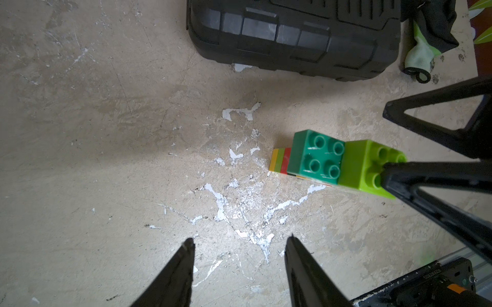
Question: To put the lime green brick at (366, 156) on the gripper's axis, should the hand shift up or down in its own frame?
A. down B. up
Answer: B

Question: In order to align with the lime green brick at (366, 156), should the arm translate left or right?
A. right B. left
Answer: A

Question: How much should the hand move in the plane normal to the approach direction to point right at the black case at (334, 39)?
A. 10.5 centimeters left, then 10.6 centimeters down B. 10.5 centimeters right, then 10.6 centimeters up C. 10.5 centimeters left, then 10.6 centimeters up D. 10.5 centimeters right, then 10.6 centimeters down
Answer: B

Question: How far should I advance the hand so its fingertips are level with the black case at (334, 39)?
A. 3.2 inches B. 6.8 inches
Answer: B

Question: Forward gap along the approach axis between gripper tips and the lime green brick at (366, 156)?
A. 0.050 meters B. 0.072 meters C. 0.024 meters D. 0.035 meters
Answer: D

